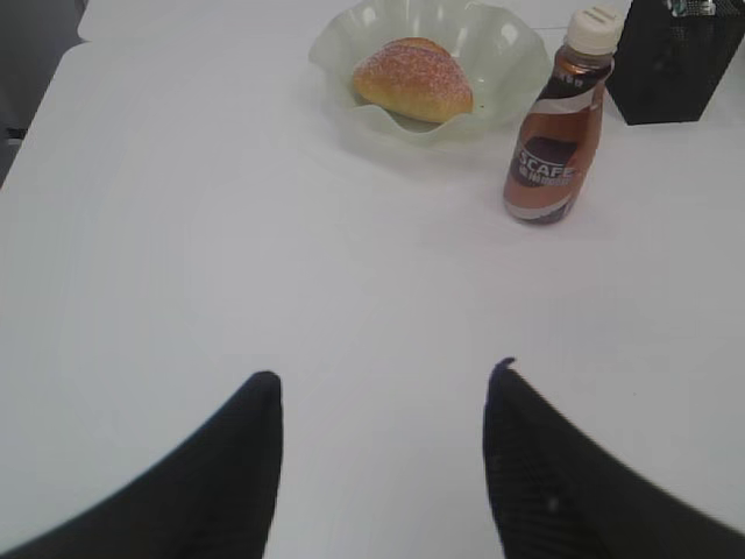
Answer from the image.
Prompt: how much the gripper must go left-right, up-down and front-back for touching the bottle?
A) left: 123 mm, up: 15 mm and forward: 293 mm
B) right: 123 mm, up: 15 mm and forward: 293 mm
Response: B

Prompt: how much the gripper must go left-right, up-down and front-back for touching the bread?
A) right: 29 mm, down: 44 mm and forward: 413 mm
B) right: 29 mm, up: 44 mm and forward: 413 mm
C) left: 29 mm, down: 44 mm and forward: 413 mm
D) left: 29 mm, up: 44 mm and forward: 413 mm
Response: B

